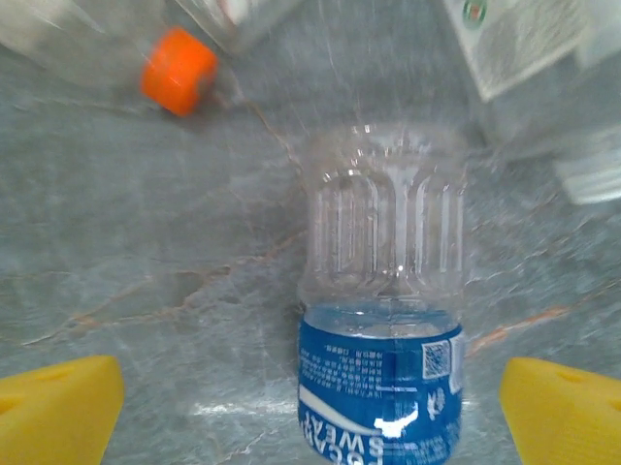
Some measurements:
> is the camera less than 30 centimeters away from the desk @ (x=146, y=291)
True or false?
True.
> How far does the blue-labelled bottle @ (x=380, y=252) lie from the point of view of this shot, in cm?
Roughly 13 centimeters.
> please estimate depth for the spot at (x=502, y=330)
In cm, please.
Roughly 19 centimeters.
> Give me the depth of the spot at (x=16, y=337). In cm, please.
Roughly 17 centimeters.
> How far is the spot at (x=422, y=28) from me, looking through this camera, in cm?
Roughly 19 centimeters.
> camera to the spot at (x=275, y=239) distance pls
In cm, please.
Roughly 18 centimeters.
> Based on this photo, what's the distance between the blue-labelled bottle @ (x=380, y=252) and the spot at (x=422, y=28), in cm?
Roughly 13 centimeters.
